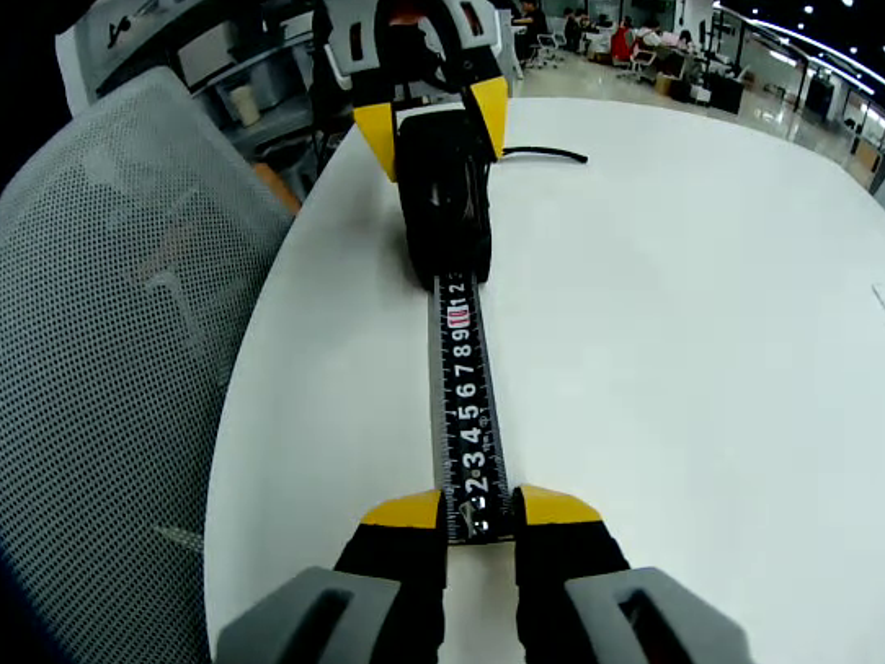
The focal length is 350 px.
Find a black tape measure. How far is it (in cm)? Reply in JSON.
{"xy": [475, 488], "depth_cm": 11.2}
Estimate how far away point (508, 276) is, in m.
0.20
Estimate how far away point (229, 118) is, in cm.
92.9
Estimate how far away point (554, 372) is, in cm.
16.0
